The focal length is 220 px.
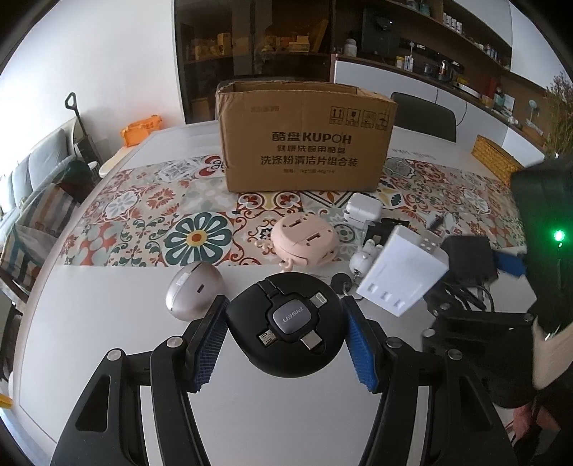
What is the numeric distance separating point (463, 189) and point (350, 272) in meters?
0.406

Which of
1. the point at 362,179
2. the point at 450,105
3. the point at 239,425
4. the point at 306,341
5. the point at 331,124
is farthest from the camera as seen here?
the point at 450,105

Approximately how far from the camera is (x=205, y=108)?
111.2cm

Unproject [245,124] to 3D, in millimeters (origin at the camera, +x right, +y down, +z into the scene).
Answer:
(-50, -134, 246)

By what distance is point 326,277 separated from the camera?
0.730ft

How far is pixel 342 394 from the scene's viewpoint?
0.454 feet

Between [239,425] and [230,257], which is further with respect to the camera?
[230,257]

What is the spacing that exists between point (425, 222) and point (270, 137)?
257 mm

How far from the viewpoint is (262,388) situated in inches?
5.63

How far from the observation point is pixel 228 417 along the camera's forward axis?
123 mm

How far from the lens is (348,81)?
90.7 centimetres

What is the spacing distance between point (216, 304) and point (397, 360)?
3.34 inches

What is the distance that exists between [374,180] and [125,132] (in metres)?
1.653

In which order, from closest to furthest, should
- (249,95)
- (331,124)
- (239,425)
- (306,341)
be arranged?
(306,341) → (239,425) → (249,95) → (331,124)

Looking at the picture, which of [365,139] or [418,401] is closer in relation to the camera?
[418,401]

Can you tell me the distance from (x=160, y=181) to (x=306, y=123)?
288 millimetres

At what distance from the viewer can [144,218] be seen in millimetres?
287

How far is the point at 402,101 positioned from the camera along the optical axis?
0.641 meters

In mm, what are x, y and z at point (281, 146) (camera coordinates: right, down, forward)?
(-6, -112, 273)

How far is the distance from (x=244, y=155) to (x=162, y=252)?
6.43 inches

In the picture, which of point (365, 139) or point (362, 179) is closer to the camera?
point (365, 139)

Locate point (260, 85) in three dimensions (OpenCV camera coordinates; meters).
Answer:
(-0.046, -0.267, 0.332)

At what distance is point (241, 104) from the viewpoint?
0.228 m
